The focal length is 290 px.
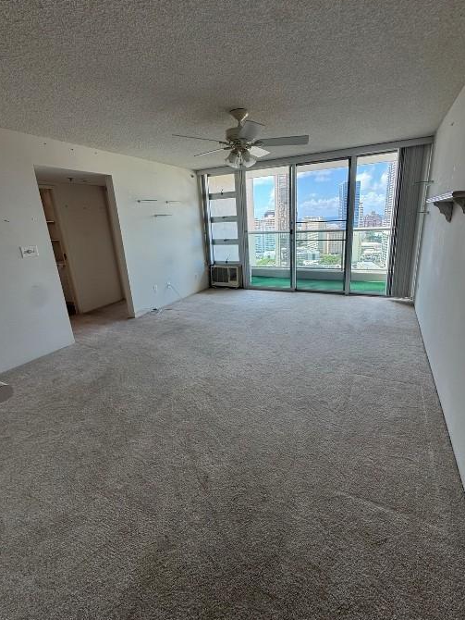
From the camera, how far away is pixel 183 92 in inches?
95.1

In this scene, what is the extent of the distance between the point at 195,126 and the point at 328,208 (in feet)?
10.1

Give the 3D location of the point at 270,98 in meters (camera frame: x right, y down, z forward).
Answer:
(0.36, -1.97, 2.61)

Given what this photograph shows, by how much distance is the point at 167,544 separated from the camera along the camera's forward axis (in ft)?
4.89

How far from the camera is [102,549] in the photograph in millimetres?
1500

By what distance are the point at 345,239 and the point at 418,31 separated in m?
3.74

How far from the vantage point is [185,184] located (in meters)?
5.86

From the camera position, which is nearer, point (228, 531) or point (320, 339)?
point (228, 531)

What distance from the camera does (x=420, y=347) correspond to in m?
3.20

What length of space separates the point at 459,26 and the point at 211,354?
3.31m

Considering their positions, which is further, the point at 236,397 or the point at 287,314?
the point at 287,314

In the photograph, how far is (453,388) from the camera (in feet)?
6.43

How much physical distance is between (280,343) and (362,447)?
1.74 m

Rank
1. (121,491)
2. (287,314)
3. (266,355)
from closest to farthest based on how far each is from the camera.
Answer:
(121,491) → (266,355) → (287,314)

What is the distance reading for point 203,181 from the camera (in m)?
6.22

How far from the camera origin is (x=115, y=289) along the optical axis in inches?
245

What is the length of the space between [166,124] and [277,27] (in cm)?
188

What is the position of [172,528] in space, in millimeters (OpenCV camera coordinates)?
(-311, 1155, 1561)

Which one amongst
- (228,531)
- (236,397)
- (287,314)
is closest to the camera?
(228,531)

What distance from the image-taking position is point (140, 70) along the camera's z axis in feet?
6.81

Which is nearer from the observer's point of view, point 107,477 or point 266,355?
point 107,477

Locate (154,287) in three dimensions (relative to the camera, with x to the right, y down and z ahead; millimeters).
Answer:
(-1415, -430, 5379)

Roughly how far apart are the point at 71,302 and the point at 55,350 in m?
1.97
